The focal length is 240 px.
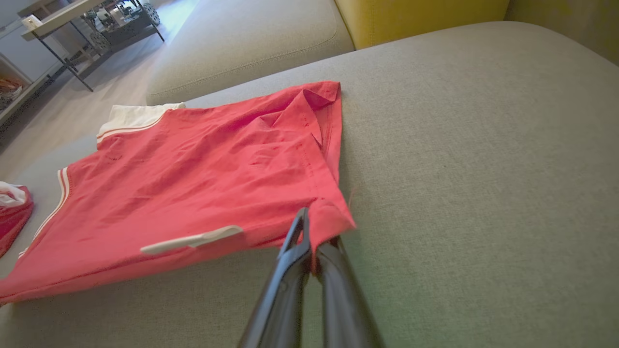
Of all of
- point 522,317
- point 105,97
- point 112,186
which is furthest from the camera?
point 105,97

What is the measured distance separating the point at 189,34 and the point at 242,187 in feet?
2.424

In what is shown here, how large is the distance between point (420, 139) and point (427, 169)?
38 millimetres

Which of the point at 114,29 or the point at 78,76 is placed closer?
the point at 78,76

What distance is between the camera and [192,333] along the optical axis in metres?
0.194

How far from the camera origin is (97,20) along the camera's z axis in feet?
6.934

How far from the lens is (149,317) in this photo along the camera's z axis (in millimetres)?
209

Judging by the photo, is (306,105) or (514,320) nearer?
(514,320)

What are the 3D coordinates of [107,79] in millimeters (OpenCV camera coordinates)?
(-1595, -897, 1816)

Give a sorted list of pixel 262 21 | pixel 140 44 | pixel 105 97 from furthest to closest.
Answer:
1. pixel 140 44
2. pixel 105 97
3. pixel 262 21

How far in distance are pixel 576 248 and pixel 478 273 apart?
7.0 centimetres

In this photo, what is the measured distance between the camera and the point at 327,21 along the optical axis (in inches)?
21.46

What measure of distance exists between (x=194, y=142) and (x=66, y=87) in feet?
9.173

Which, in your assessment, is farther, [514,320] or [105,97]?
[105,97]

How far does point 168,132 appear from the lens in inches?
13.28

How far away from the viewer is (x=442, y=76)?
0.282 metres

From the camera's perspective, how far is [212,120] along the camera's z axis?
12.97 inches

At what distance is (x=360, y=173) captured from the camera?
0.229 metres

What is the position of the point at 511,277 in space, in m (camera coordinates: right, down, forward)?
(0.140, 0.059, 0.161)

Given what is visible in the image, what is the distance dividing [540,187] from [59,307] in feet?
1.533

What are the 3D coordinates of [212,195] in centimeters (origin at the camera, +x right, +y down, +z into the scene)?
(-9.0, 0.2, 22.1)

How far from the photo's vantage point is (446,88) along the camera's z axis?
267 millimetres

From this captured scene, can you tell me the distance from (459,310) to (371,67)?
30.8 cm
